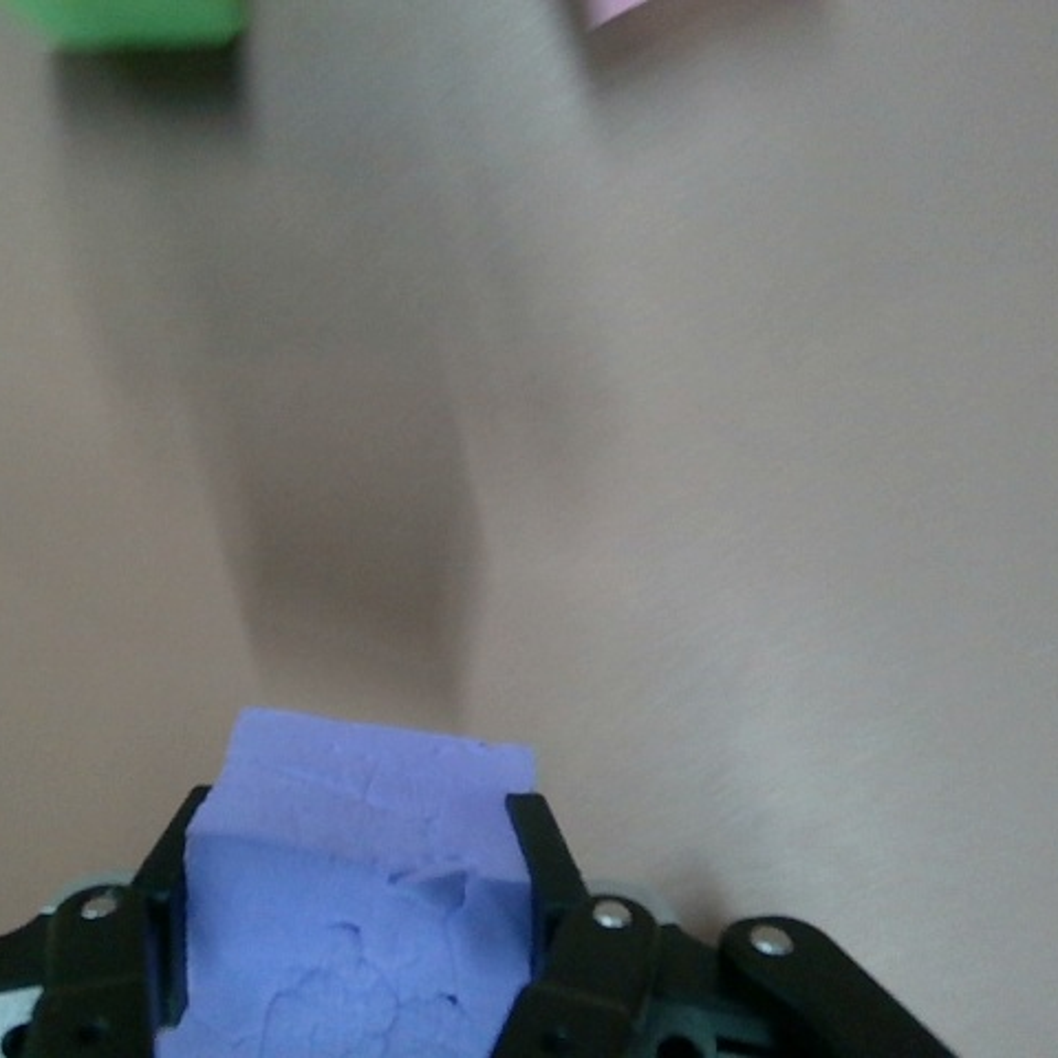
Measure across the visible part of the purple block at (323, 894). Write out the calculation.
Physical size ≈ 5.0 cm
Edge pixels: (187, 878), (529, 918)
Apparent size = √((529 − 187)² + (918 − 878)²) = 344 px
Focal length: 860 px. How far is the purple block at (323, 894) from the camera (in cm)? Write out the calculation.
Depth = focal length × physical size ÷ apparent size = 860 × 5.0 ÷ 344 = 12.5 cm
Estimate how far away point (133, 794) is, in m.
0.287
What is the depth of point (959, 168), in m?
0.213
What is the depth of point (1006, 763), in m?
0.236
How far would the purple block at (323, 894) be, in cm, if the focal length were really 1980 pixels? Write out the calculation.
Depth = focal length × physical size ÷ apparent size = 1980 × 5.0 ÷ 344 = 28.8 cm
